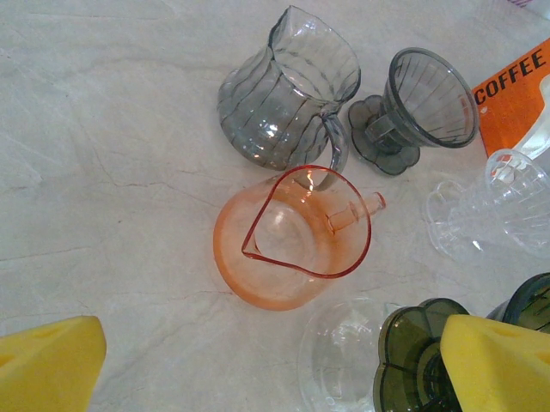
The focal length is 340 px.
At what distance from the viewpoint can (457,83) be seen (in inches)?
13.16

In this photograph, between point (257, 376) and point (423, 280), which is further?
point (423, 280)

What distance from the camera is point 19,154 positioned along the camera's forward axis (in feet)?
0.77

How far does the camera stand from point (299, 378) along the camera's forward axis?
0.26 meters

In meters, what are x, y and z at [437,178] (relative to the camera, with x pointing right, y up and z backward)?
(0.198, 0.034, -0.397)

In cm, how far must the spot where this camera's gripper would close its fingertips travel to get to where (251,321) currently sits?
17.7

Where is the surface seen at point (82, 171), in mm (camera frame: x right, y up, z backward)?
(-138, 27, -248)

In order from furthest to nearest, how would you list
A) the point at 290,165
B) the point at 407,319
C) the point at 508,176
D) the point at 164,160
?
the point at 508,176, the point at 290,165, the point at 164,160, the point at 407,319

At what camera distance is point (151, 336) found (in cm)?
23.2

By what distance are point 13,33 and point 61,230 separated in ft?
0.54

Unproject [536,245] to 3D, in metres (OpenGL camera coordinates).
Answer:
(0.255, -0.036, -0.319)

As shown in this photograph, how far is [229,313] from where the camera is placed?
0.842 feet

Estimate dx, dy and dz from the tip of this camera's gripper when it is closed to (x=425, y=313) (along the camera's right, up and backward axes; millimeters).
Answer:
(94, -30, -111)

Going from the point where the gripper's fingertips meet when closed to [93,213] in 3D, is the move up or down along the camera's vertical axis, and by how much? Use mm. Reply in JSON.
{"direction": "up", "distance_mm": 31}

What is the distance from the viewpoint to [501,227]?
0.29 metres

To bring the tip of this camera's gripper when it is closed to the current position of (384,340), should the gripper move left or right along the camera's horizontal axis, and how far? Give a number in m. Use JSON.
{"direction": "right", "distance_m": 0.064}

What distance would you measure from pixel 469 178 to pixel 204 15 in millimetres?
365

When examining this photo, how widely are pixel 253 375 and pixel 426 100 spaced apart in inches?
12.28

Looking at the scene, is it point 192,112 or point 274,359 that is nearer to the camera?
point 274,359

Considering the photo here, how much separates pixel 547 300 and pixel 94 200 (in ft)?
0.91

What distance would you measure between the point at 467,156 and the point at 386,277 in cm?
22.5

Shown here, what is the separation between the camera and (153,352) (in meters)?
0.23

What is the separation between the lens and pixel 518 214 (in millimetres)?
344

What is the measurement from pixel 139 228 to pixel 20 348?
0.19 meters

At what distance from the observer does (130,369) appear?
0.22 meters

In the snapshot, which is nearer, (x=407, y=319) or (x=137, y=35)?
(x=407, y=319)

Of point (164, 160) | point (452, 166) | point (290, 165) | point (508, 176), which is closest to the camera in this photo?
point (164, 160)
